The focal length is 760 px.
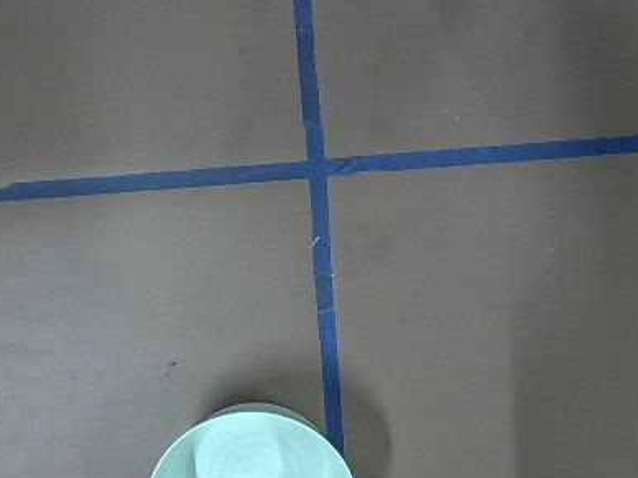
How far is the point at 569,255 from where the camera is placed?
448mm

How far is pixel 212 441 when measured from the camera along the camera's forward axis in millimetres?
458

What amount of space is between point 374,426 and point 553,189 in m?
0.176

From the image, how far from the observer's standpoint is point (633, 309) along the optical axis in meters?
0.454

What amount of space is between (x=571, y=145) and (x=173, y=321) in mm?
251

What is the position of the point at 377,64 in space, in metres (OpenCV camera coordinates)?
(0.032, -0.097, 0.429)

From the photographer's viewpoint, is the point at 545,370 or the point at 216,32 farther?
the point at 545,370

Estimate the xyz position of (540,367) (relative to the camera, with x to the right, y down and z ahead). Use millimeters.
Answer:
(133, 77, 458)

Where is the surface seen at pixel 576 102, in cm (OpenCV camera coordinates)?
(14.5, -7.7, 43.5)

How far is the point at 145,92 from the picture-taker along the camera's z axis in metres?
0.427

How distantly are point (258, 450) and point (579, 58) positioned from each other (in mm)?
295

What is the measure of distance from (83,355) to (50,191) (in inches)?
3.86

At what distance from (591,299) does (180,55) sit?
0.906 ft

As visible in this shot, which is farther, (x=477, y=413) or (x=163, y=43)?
(x=477, y=413)

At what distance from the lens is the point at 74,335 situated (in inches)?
17.64

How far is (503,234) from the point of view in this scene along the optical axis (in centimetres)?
44.5

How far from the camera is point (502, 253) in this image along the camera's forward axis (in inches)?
17.60

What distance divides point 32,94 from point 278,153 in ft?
0.458

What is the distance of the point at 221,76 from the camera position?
0.427m

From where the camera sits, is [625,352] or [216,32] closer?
[216,32]

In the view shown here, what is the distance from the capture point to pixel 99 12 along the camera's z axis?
0.420m
